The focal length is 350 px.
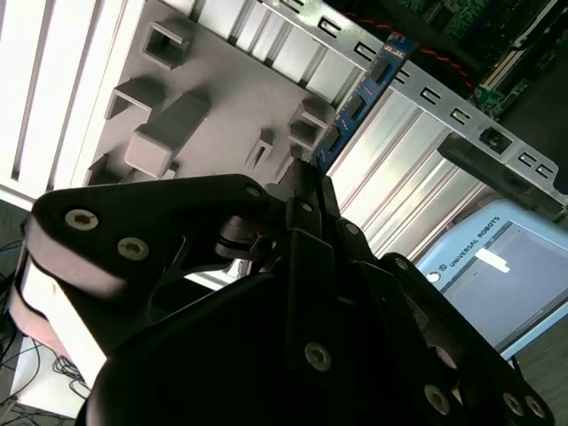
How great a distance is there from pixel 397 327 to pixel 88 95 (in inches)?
15.35

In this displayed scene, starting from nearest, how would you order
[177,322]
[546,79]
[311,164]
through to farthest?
[177,322]
[311,164]
[546,79]

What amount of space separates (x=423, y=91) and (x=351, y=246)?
0.117 metres

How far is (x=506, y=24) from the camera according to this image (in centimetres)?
26.6

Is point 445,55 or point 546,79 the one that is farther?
point 546,79

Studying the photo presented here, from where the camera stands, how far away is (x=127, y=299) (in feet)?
0.230

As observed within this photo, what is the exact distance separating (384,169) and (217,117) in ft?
0.631

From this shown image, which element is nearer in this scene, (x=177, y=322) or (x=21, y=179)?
(x=177, y=322)

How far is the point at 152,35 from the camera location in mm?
294

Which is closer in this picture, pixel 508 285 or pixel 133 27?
pixel 133 27

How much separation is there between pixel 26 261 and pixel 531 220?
46.0 centimetres

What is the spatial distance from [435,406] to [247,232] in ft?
0.222

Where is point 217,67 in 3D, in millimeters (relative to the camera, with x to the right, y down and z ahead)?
(-63, -139, 341)

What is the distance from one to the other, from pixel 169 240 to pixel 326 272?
0.040m

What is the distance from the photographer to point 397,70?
13.7 centimetres

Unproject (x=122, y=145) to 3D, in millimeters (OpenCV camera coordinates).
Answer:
(-176, -70, 384)

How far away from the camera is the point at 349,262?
0.108m

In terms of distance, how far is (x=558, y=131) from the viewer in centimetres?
28.6

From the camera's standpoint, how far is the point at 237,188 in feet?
0.361

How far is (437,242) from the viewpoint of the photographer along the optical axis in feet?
1.354

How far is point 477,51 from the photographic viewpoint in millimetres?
284

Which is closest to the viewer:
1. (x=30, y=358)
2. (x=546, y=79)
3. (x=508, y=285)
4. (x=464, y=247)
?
(x=546, y=79)

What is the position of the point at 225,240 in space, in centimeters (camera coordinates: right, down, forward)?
(-1.8, 1.0, 11.0)
